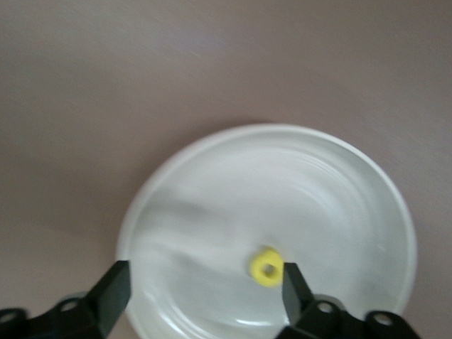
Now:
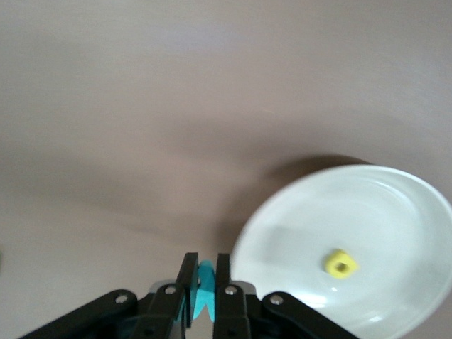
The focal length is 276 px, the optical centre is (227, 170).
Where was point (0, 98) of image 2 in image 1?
out of view
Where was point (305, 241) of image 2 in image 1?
[226, 230]
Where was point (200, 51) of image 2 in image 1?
out of view
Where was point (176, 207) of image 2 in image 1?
[66, 166]
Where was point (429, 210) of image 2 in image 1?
[376, 202]
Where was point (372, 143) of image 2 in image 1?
[311, 112]
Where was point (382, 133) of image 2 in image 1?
[324, 102]
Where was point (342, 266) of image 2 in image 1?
[271, 269]
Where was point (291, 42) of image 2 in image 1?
out of view
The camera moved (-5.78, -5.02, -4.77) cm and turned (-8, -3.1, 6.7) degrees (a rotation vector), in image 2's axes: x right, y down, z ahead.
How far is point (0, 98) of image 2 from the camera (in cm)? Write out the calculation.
Match in image 1: out of view, so can't triangulate
Depth ≈ 21.0 cm
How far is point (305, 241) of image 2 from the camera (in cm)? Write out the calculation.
Match in image 1: (226, 230)
Lens distortion: small
Without the rotation = (226, 230) rotated by (8, 3.1, -6.7) degrees = (245, 190)
Parallax in x = 245 − 305 = -60 px
Pixels from centre = 245 − 227 = 18 px
Depth = (focal length × move right − pixels from centre × move ahead) ÷ parallax = (276 × (-5.78) − 18 × (-4.77)) ÷ (-60) = (-1595.28 − (-85.86)) ÷ (-60) = -1509.42 ÷ (-60) = 25.2 cm
